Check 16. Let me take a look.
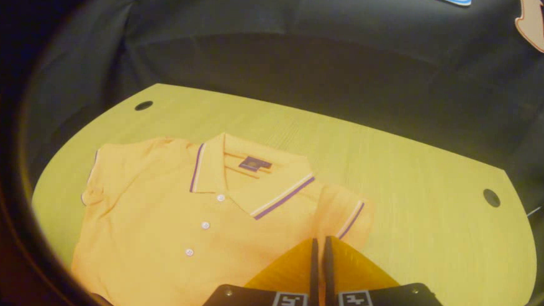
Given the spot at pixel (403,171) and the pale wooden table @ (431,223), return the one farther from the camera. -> the spot at pixel (403,171)
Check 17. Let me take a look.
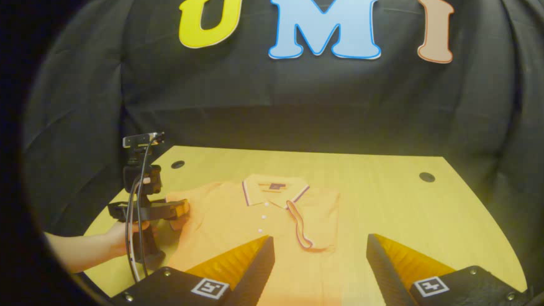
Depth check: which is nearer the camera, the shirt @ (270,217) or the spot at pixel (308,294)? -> the spot at pixel (308,294)
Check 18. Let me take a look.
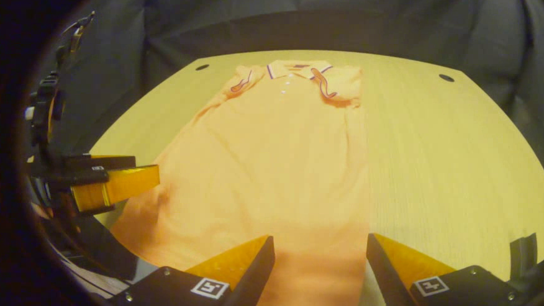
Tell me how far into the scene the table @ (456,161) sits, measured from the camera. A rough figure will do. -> 19 cm
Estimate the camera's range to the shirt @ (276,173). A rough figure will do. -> 24 cm
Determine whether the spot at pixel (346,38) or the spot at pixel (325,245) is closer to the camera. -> the spot at pixel (325,245)
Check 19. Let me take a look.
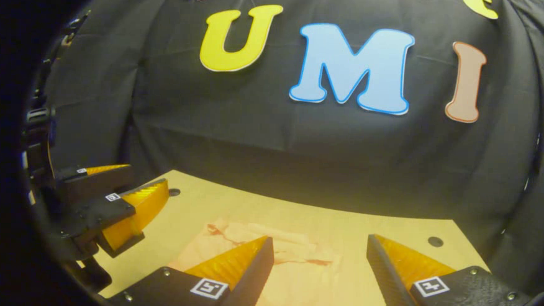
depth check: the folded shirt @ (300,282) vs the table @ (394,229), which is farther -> the table
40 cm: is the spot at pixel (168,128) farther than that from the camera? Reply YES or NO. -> YES
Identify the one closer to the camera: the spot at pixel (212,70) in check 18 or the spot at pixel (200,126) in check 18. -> the spot at pixel (200,126) in check 18
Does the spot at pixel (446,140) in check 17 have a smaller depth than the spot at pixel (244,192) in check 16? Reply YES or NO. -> NO
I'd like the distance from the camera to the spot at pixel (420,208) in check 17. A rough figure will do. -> 36 cm
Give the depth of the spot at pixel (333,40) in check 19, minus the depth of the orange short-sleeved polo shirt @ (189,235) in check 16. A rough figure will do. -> 31 cm
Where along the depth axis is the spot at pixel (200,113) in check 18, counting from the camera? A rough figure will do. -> 35 cm
